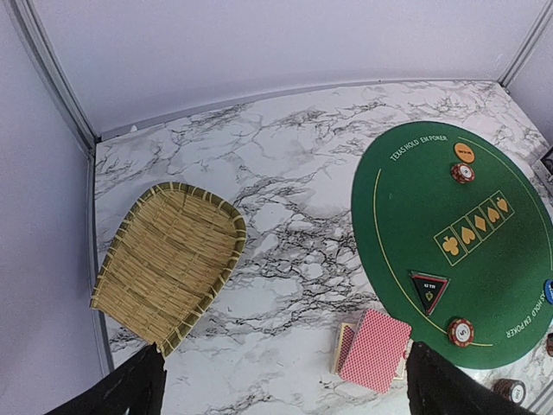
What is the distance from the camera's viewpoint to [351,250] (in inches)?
15.69

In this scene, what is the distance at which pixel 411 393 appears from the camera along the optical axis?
84mm

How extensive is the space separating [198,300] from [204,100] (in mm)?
370

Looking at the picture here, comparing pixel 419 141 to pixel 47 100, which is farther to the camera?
pixel 419 141

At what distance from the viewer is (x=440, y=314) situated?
35.6 cm

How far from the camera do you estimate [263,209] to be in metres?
0.419

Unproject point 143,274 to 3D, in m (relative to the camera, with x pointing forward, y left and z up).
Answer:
(0.348, 0.181, -0.080)

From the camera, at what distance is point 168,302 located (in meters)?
0.332

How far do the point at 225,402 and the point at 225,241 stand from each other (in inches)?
8.05

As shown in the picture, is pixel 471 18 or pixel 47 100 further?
pixel 471 18

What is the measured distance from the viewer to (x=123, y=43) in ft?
1.143

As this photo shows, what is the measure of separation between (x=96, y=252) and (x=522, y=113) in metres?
1.103

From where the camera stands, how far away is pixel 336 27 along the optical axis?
0.454 m

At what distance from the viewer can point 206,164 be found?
45.0cm

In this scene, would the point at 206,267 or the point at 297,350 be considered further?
the point at 206,267

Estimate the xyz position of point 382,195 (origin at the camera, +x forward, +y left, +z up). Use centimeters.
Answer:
(44.3, -15.9, 2.8)

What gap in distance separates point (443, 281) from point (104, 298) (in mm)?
471

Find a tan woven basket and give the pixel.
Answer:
(168, 260)
